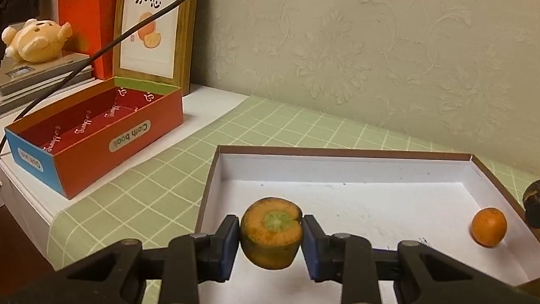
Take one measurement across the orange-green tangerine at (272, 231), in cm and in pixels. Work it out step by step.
Real size ≈ 3.6 cm
Opposite edges: (272, 197), (272, 270)
Apparent size = 270 - 197 = 73 px
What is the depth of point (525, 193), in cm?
18.6
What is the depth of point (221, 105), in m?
0.562
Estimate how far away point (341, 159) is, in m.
0.352
